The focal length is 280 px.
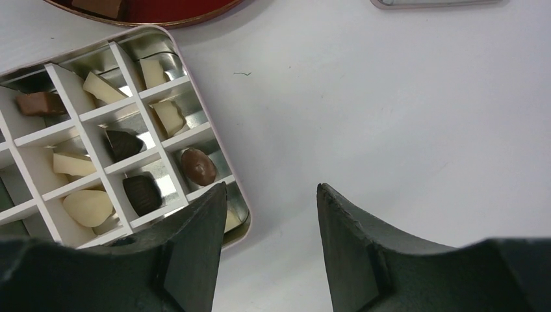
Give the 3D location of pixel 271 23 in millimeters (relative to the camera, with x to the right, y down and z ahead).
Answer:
(-3, -134, 282)

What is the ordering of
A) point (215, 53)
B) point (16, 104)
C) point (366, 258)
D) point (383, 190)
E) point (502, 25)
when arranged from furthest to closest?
point (502, 25) > point (383, 190) > point (215, 53) > point (16, 104) > point (366, 258)

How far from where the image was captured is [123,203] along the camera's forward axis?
0.687ft

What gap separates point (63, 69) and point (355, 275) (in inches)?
9.78

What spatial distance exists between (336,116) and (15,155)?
266 millimetres

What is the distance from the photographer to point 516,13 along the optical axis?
332 millimetres

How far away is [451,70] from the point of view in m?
0.31

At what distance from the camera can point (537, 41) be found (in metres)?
0.34

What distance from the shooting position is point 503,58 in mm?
326

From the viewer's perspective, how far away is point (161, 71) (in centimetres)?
23.7

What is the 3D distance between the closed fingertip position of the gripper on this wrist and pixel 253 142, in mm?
130

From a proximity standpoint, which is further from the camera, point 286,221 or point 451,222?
point 451,222

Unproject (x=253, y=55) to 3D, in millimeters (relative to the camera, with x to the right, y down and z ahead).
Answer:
(-20, -101, 278)

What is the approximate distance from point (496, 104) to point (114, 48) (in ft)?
1.30

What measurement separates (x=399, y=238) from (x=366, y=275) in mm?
14

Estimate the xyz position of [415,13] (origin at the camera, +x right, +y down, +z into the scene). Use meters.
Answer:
(0.157, -0.159, 0.309)

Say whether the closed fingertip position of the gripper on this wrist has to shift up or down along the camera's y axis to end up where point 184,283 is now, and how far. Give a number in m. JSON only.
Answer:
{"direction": "down", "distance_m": 0.019}

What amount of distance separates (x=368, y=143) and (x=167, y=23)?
8.86 inches

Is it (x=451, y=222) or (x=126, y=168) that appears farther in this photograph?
(x=451, y=222)

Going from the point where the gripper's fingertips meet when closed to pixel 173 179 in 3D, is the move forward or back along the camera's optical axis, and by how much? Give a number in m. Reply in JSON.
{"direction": "forward", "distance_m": 0.057}

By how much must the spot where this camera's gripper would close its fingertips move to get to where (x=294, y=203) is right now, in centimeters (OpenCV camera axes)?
(2.2, 2.9, 12.9)

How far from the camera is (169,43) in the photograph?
0.24 m

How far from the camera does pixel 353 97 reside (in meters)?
0.29

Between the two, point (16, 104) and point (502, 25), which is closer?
point (16, 104)

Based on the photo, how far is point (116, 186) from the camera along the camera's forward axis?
0.690 feet

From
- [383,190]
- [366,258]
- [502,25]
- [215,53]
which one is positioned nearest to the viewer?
[366,258]

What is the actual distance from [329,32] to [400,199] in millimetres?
191
